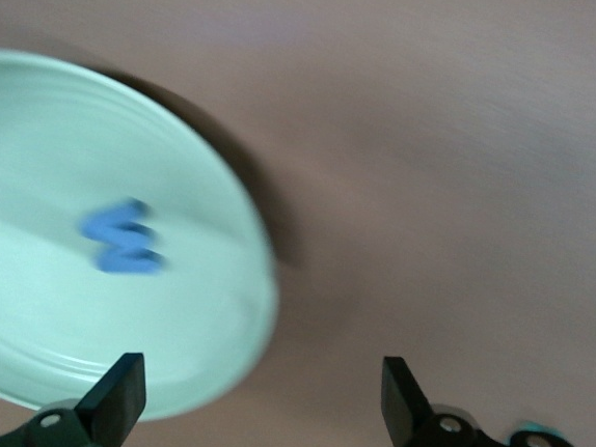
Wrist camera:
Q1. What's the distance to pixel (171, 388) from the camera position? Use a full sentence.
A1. Along the camera's viewing axis, pixel (171, 388) is 23.3 cm out.

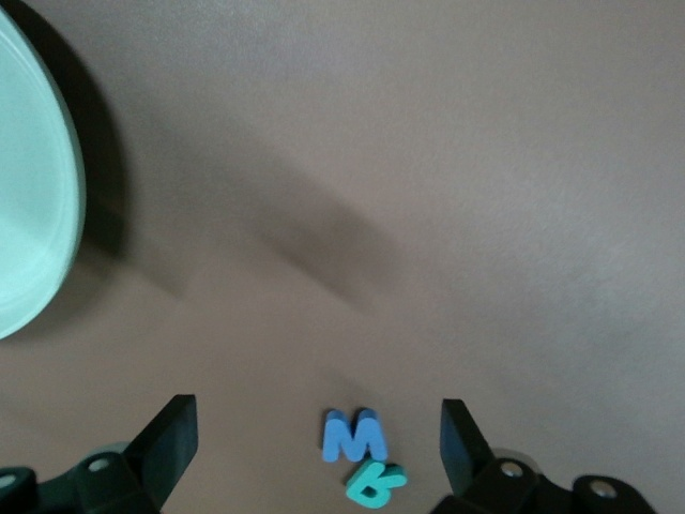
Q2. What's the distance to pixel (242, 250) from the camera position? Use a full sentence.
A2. Along the camera's viewing axis, pixel (242, 250) is 22.1 cm out.

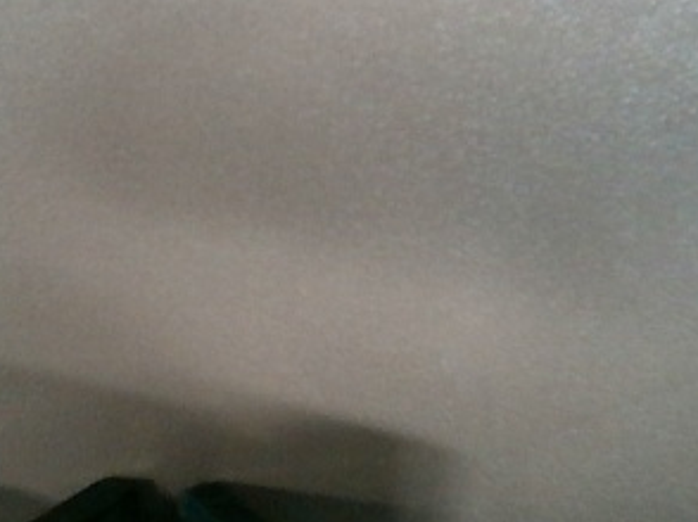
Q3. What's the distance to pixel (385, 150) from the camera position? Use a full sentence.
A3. Along the camera's viewing axis, pixel (385, 150) is 13.1 cm out.

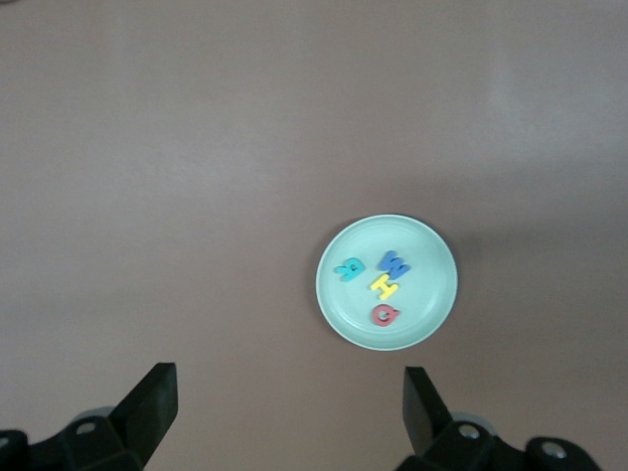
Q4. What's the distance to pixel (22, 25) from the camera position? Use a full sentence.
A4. Along the camera's viewing axis, pixel (22, 25) is 53.3 cm out.

